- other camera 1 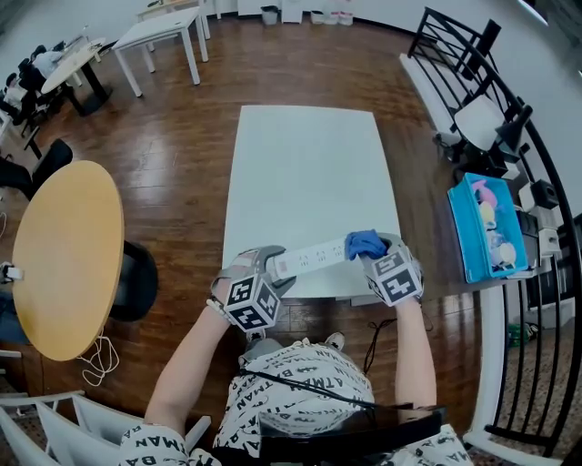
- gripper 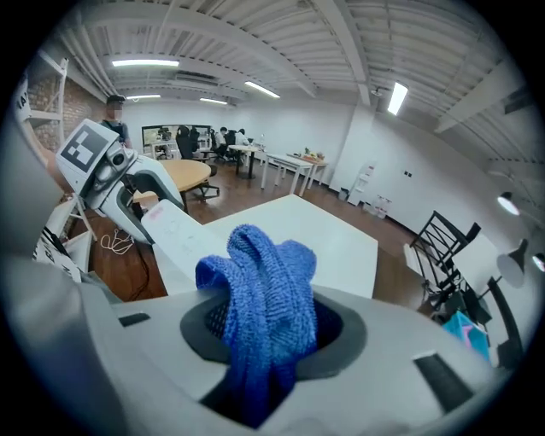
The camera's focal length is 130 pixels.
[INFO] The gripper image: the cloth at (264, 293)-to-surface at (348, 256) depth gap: 391mm.
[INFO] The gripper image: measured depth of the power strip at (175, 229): 142mm.
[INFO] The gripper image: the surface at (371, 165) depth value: 2692mm.
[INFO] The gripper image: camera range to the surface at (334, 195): 3397mm.
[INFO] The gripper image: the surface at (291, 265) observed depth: 73mm.
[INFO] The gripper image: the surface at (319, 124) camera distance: 3197mm.
